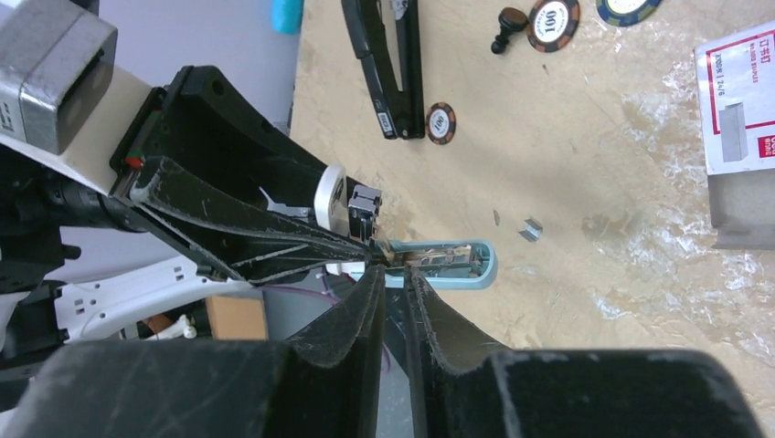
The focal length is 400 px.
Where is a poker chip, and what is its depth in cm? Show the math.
Location: (553, 38)
Edge pixels: (529, 26), (577, 26)
Span in pixels = 577 − 529 = 48 px
Physical span ≈ 3.5 cm
Distance from the camera = focal length × physical span / span in pixels = 400 × 3.5 / 48 = 29.2 cm
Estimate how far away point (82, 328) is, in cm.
41.7
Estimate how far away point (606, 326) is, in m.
0.282
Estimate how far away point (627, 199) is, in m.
0.257
